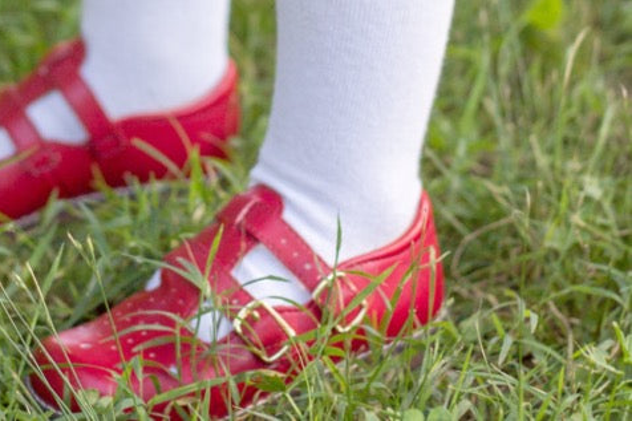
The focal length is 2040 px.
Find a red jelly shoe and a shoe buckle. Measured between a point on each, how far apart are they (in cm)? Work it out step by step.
Red jelly shoe: at (248, 326), depth ~ 76.1 cm
Shoe buckle: at (254, 316), depth ~ 76.8 cm
Gap across the image ~ 0.3 cm
Depth gap = 76.8 - 76.1 = 0.7 cm
Distance = sqrt(gap across the image**2 + depth gap**2) = sqrt(0.3**2 + 0.7**2) = 0.8 cm
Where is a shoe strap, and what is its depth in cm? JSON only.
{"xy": [82, 98], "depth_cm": 90.7}
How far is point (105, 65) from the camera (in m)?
0.916
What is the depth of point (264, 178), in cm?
80.2
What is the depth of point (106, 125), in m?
0.907
